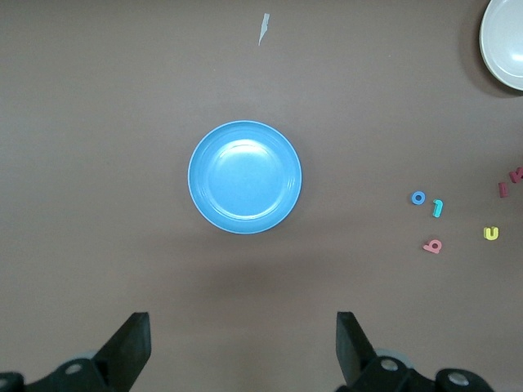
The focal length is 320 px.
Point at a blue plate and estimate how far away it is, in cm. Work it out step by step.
Pixel: (243, 175)
Edges: (188, 177), (301, 177)
Apparent span = 301 - 188 = 113 px
Actual span ~ 19.6 cm
Depth = focal length * actual span / apparent span = 320 * 19.6 / 113 = 55.5 cm
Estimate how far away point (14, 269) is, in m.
0.586
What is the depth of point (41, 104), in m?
0.549
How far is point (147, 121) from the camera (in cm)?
55.7
